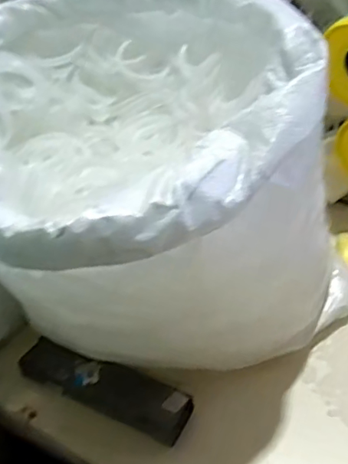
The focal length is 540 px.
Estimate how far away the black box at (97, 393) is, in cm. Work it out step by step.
Opposite edges: (28, 350), (185, 426)
Real size ≈ 19.2 cm
Apparent size = √((185 - 28)² + (426 - 350)²) = 174 px
Depth = focal length × real size / apparent size = 540 × 19.2 / 174 = 59.6 cm
